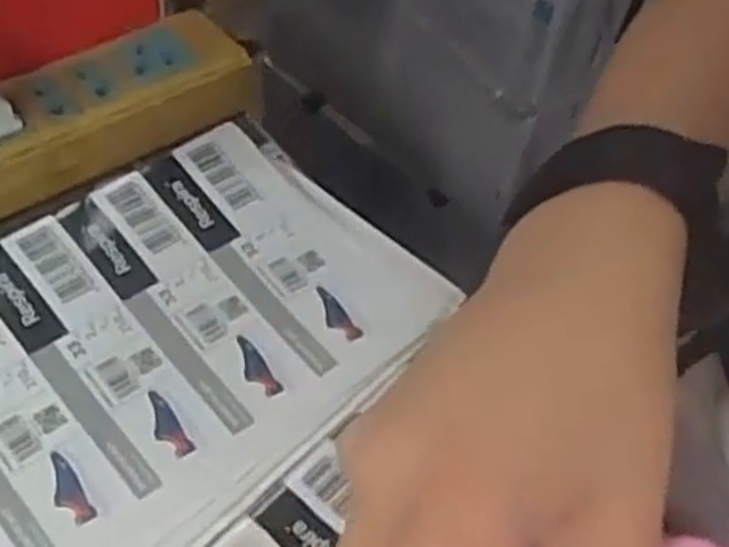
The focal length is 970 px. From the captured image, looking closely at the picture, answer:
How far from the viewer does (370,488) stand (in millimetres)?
231

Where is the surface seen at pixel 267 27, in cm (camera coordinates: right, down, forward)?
(-10.5, -26.4, 105.2)

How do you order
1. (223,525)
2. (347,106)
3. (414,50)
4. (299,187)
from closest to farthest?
(223,525) → (299,187) → (414,50) → (347,106)

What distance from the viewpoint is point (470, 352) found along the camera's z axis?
260mm

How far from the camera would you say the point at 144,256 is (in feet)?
1.328

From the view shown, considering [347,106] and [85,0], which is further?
[347,106]

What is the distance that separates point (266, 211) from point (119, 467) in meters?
0.139

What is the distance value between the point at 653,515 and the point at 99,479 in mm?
196

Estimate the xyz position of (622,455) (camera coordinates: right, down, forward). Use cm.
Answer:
(6.2, 4.4, 23.6)

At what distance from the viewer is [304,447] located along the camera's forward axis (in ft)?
1.197

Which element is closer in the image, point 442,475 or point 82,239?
point 442,475

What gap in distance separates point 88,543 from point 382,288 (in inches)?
6.41

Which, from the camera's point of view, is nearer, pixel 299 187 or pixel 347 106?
pixel 299 187

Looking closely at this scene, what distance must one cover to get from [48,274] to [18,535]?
0.356 ft

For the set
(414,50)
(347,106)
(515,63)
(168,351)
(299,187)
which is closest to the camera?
(168,351)

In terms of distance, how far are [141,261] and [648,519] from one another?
0.783 feet

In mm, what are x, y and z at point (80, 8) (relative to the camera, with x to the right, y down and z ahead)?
(-135, -126, 459)

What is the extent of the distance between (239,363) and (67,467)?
7.8 centimetres

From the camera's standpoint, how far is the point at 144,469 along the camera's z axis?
0.351m

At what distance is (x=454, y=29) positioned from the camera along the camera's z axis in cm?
91.2

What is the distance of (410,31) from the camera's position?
3.080 ft

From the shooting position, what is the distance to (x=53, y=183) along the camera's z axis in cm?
43.9

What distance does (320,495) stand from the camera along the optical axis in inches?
13.80
